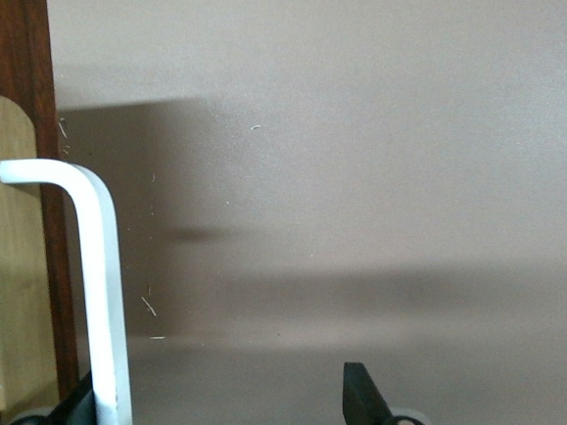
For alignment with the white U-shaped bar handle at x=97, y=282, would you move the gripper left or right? From what I can see, left.
